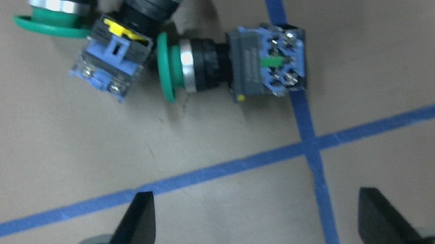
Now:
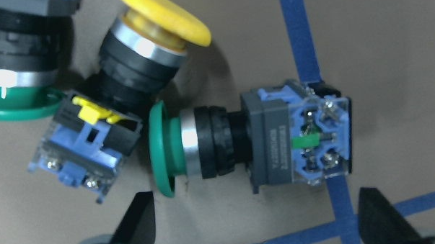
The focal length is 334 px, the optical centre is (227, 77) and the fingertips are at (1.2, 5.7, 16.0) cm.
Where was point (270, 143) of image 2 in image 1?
[245, 62]
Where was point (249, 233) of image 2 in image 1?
[232, 148]
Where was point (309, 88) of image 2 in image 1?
[276, 26]
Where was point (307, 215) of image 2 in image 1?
[278, 135]
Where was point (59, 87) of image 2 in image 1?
[90, 19]
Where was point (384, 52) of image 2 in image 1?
[334, 3]
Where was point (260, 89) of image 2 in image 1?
[239, 26]
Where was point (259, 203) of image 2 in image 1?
[240, 124]
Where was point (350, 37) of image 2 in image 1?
out of view
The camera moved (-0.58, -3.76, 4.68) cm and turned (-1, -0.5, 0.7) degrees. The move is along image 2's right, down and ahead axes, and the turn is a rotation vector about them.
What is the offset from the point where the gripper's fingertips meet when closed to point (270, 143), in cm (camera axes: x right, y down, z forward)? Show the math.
Match in image 1: (245, 62)
Lens distortion: small
Without the rotation = (245, 62) rotated by (1, 0.5, -0.7) degrees = (248, 56)
Disparity in y = 56 - 143 = -87 px
Pixels from centre = 56 - 77 = -21 px
Depth = (focal length * move down - pixels from centre * move ahead) / disparity = (334 * (-3.76) - (-21) * 4.68) / (-87) = (-1255.84 - (-98.28)) / (-87) = -1157.56 / (-87) = 13.3 cm
Right of the camera = (x - centre x) * depth / focal length = (270 - 227) * 13.3 / 334 = 1.7 cm
Down from the camera = (y - centre y) * depth / focal length = (143 - 77) * 13.3 / 334 = 2.6 cm
Offset = (right, down, depth) - fingertips = (1.7, 2.6, 13.3) - (1.2, 5.7, 16.0) = (0.5, -3.1, -2.7) cm
If I closed now, would that point be between the fingertips? no
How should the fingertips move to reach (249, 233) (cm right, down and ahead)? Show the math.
Match in image 1: (232, 148)
Lens distortion: small
Without the rotation = (232, 148) rotated by (1, 0.5, -0.7) degrees = (236, 142)
Disparity in y = 142 - 233 = -91 px
Pixels from centre = 142 - 77 = 65 px
Depth = (focal length * move down - pixels from centre * move ahead) / disparity = (334 * (-3.76) - 65 * 4.68) / (-91) = (-1255.84 - 304.2) / (-91) = -1560.04 / (-91) = 17.1 cm
Right of the camera = (x - centre x) * depth / focal length = (249 - 227) * 17.1 / 334 = 1.1 cm
Down from the camera = (y - centre y) * depth / focal length = (233 - 77) * 17.1 / 334 = 8.0 cm
Offset = (right, down, depth) - fingertips = (1.1, 8.0, 17.1) - (1.2, 5.7, 16.0) = (-0.1, 2.3, 1.1) cm
If I closed now, would that point be between the fingertips? no
